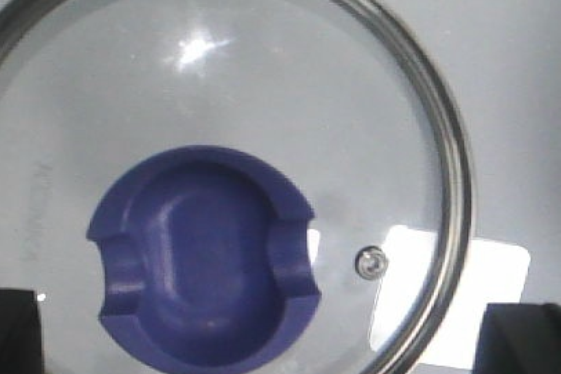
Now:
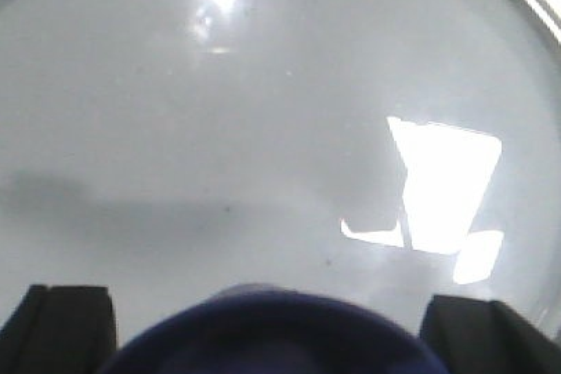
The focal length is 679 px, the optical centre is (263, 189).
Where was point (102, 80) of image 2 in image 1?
[120, 90]
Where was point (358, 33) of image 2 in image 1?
[292, 54]
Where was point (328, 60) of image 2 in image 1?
[273, 73]
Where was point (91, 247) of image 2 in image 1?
hidden
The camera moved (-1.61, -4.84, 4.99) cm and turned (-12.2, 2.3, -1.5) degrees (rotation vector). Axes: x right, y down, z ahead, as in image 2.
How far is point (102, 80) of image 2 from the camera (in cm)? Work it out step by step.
Match in image 1: (120, 90)
Lens distortion: small
Corrected for the turn = (120, 90) rotated by (12.2, -2.3, 1.5) degrees = (87, -71)
Disparity in y = -71 - 80 = -151 px
Pixels from centre = -71 - 189 = -260 px
Depth = (focal length * move down - pixels from centre * move ahead) / disparity = (679 * (-4.84) - (-260) * 4.99) / (-151) = (-3286.36 - (-1297.4)) / (-151) = -1988.96 / (-151) = 13.2 cm
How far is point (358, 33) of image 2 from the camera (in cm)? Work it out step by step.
Match in image 1: (292, 54)
Lens distortion: small
Corrected for the turn = (292, 54) rotated by (12.2, -2.3, 1.5) degrees = (271, -105)
Disparity in y = -105 - 33 = -138 px
Pixels from centre = -105 - 189 = -294 px
Depth = (focal length * move down - pixels from centre * move ahead) / disparity = (679 * (-4.84) - (-294) * 4.99) / (-138) = (-3286.36 - (-1467.06)) / (-138) = -1819.3 / (-138) = 13.2 cm
